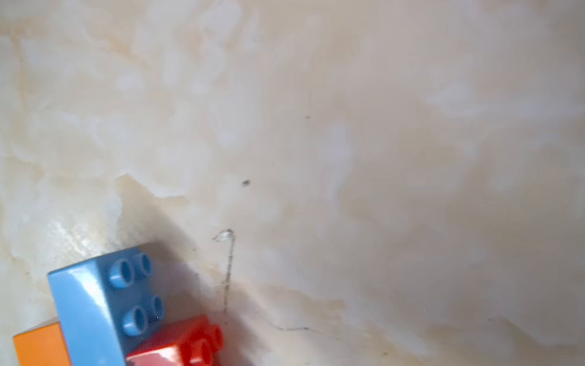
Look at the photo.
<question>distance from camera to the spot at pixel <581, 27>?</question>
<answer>14.6 centimeters from the camera.</answer>
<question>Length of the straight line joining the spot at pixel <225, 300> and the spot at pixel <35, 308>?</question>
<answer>Straight line: 8.4 centimeters.</answer>
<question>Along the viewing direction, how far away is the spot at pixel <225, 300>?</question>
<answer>About 15.1 centimeters.</answer>
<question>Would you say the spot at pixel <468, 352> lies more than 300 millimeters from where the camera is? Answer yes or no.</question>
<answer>No.</answer>
